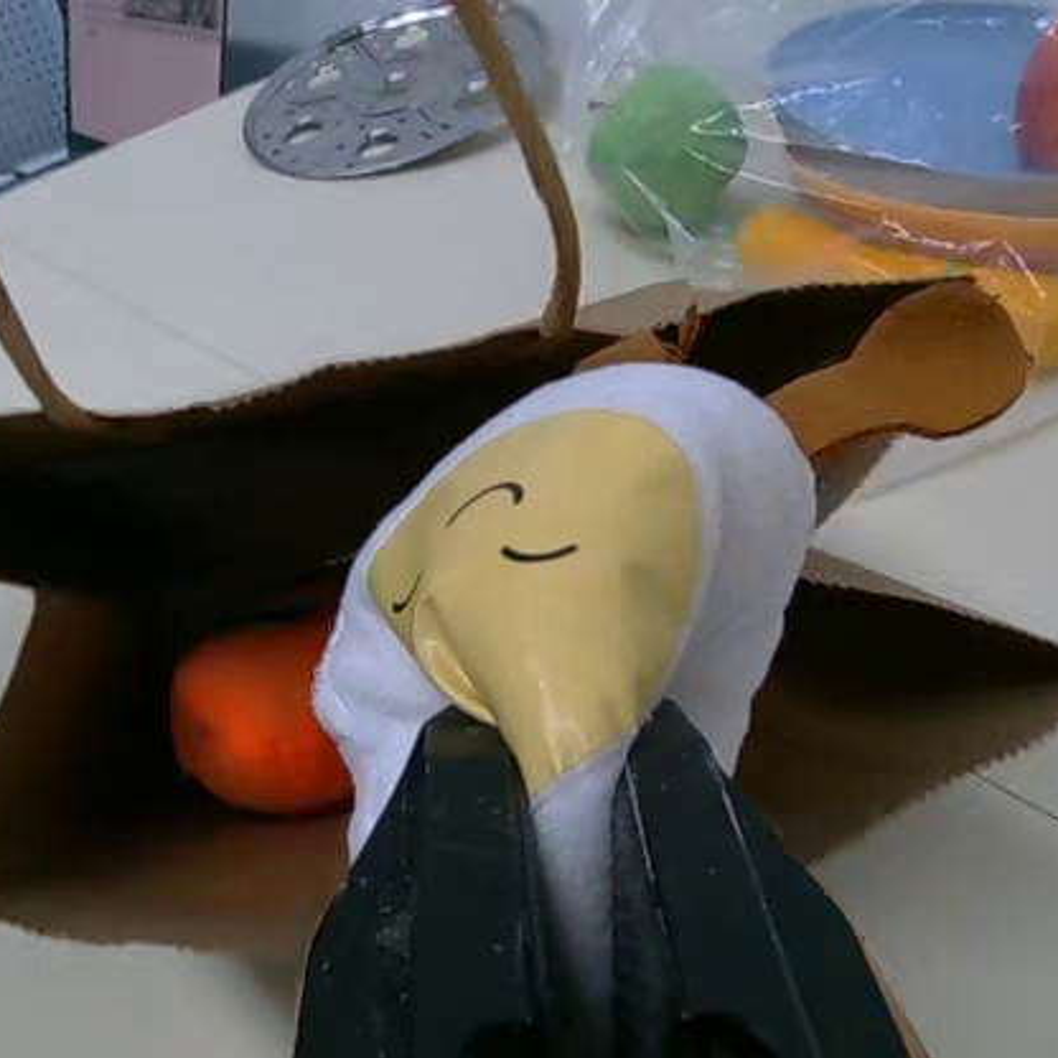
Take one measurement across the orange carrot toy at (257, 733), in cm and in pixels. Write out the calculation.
Actual span: about 4.4 cm
Opposite edges: (245, 628), (267, 812)
Span in the image = sqrt((267 - 245)^2 + (812 - 628)^2) = 185 px
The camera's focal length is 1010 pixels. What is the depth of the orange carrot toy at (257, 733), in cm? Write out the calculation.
Depth = focal length * actual span / span in the image = 1010 * 4.4 / 185 = 24.0 cm
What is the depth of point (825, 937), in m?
0.06
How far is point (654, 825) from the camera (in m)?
0.07
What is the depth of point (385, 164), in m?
0.60
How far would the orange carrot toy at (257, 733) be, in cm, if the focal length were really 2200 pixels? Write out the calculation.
Depth = focal length * actual span / span in the image = 2200 * 4.4 / 185 = 52.3 cm
